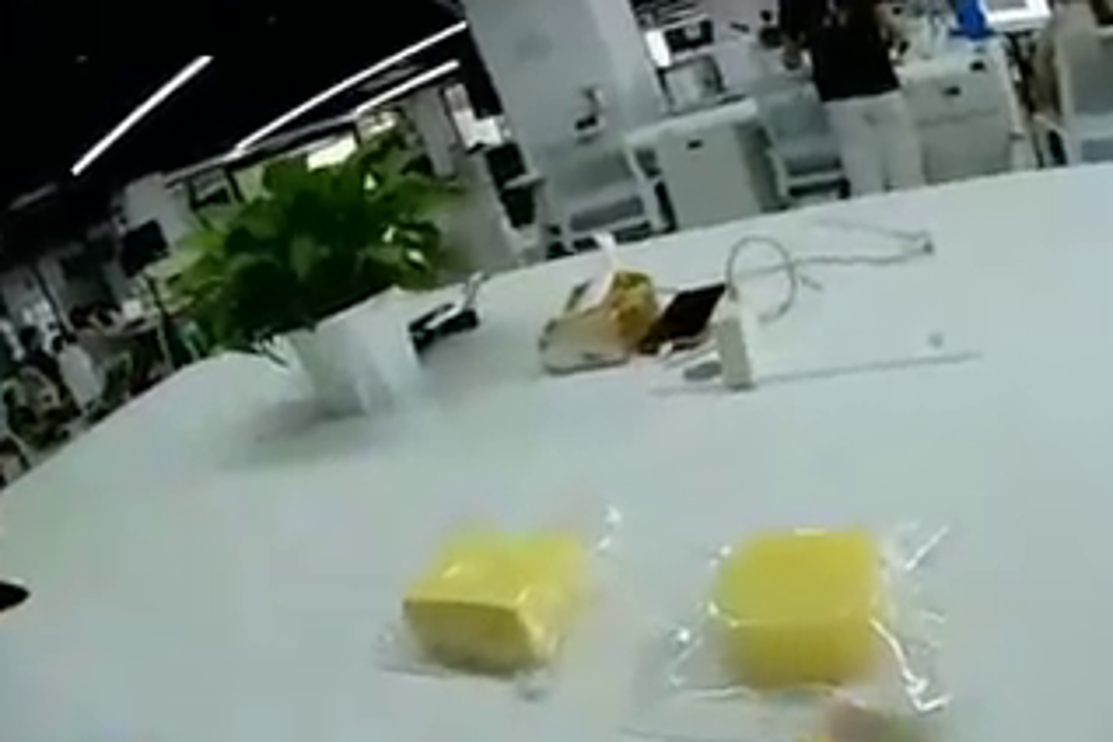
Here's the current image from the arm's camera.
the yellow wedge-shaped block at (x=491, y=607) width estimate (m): 0.10
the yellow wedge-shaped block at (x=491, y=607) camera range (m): 0.38
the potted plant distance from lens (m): 0.78
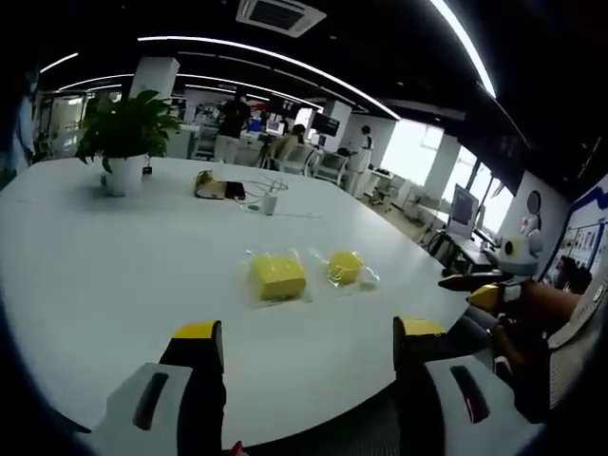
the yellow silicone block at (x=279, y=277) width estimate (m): 0.09
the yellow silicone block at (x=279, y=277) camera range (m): 0.34
